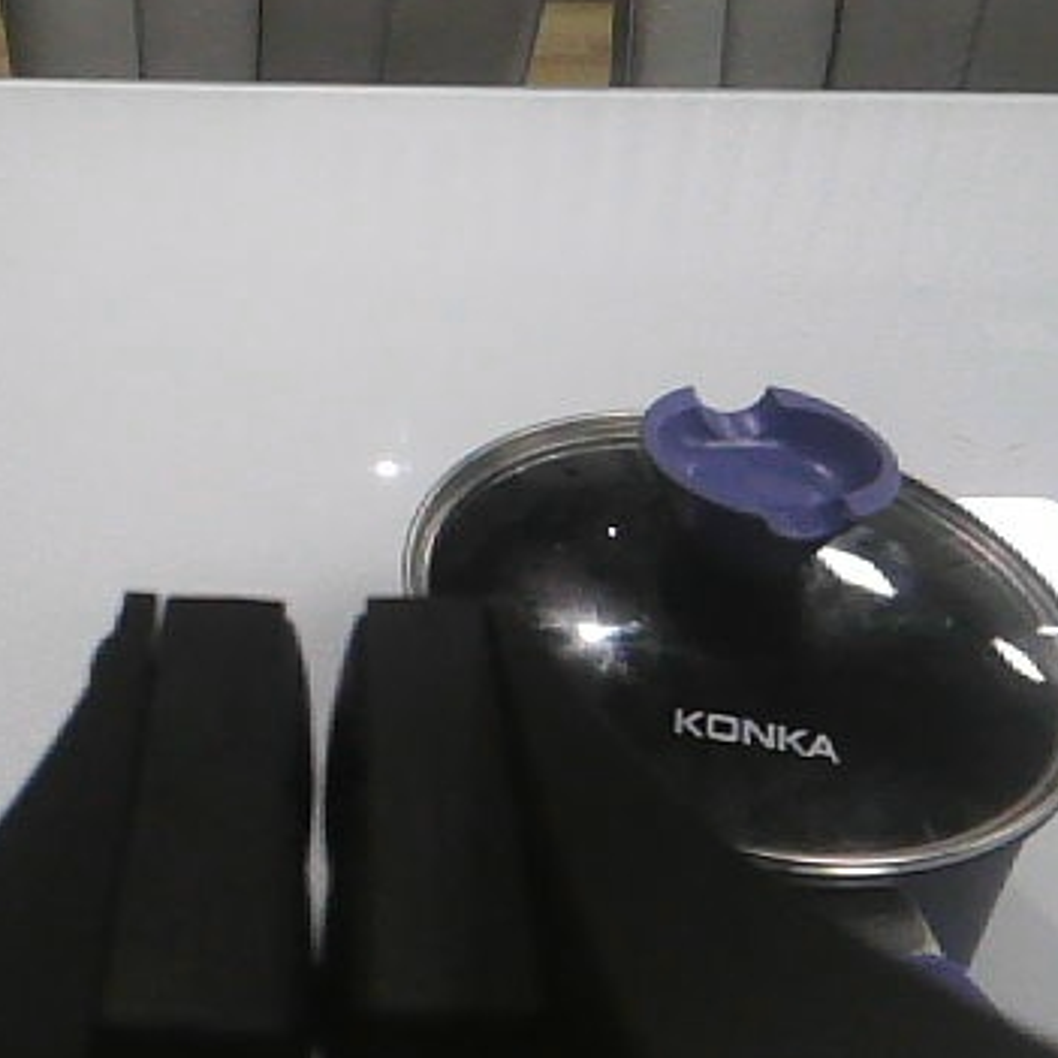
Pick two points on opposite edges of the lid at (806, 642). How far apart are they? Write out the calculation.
True size ~ 17.2 cm
Edge pixels: (535, 429), (1037, 824)
Apparent size = sqrt((1037 - 535)**2 + (824 - 429)**2) = 639 px
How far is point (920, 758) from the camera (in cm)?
33.5
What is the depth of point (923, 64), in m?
1.367
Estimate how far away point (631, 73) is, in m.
1.281
